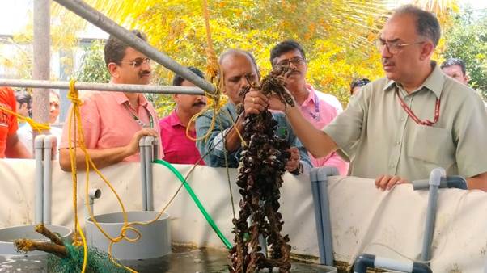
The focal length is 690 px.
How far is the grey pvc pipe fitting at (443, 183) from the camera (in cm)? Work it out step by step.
Edge pixels: (412, 183), (466, 182)
Actual span ≈ 27.4 cm
Apparent span = sqrt((466 - 412)^2 + (183 - 182)^2) = 54 px
Distance = focal length * actual span / apparent span = 690 * 27.4 / 54 = 350.1 cm
